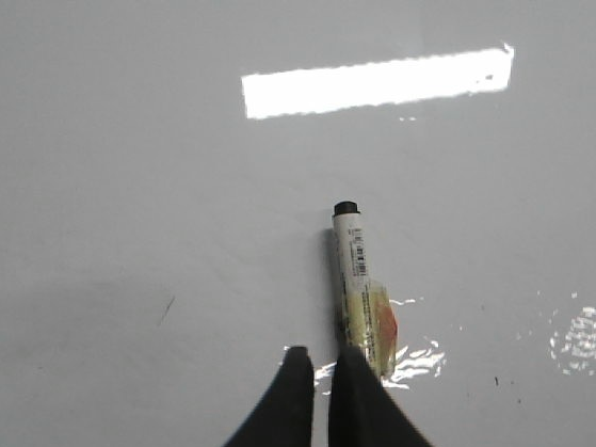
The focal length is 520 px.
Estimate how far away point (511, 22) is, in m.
0.339
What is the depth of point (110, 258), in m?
0.279
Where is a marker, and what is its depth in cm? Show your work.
Position in the image: (369, 322)
Endpoints: (344, 202), (379, 376)
Apparent span = √((379 − 344)² + (376 − 202)²) = 177 px
Actual span ≈ 9.2 cm
Depth = focal length × actual span / apparent span = 520 × 9.2 / 177 = 27.0 cm
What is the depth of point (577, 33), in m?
0.345
